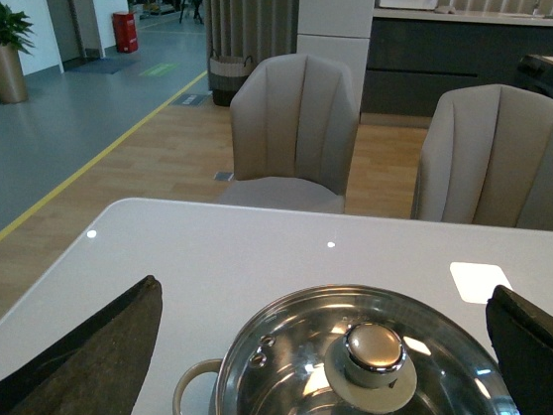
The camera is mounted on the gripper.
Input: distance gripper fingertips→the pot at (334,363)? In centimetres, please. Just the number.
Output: 21.6
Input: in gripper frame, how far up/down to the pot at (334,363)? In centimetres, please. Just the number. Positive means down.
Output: 17.8
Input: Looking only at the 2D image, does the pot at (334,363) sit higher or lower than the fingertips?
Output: lower
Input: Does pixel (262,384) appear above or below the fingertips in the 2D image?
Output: below
